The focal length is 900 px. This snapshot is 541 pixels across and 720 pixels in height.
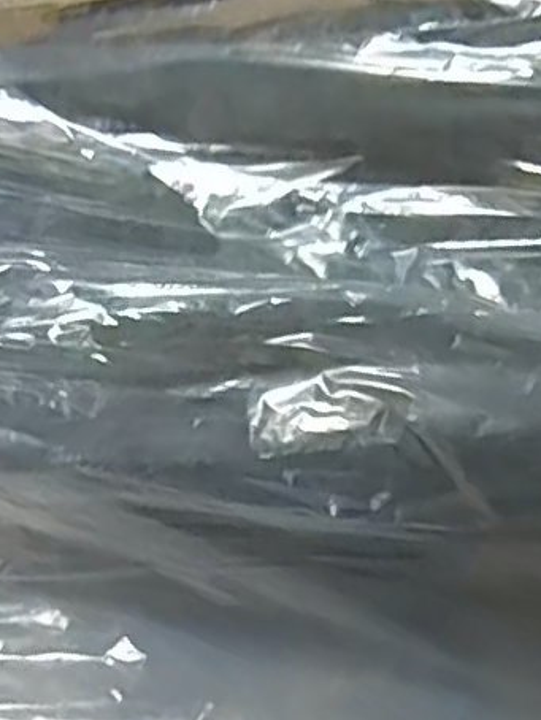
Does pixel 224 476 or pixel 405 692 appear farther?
pixel 405 692

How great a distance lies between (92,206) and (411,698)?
0.263 meters

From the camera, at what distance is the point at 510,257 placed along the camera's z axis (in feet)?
1.099

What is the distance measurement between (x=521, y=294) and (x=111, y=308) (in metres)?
0.149

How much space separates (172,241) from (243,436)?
3.01 inches

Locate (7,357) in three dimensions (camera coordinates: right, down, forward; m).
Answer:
(-0.086, -0.001, 0.294)

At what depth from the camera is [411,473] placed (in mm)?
318

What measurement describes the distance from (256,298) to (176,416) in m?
0.049

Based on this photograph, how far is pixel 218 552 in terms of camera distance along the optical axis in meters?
0.333

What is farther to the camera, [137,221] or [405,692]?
[405,692]

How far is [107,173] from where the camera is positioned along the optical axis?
1.096 ft

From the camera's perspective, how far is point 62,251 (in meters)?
0.314

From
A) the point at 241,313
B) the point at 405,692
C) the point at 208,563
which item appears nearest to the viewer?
the point at 241,313

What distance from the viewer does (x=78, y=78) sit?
0.343 m

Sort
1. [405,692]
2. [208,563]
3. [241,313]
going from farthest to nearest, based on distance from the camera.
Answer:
[405,692], [208,563], [241,313]

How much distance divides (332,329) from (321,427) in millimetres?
36

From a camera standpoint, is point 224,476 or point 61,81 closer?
point 224,476

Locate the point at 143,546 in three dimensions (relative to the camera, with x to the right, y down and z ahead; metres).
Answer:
(-0.045, 0.066, 0.325)

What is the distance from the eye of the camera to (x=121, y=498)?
0.299 meters

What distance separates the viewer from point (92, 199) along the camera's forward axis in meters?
0.326

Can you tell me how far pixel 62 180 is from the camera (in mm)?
326

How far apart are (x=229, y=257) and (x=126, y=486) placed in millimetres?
92

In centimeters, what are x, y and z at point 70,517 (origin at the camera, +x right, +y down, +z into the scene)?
(-6.7, 5.3, 30.5)
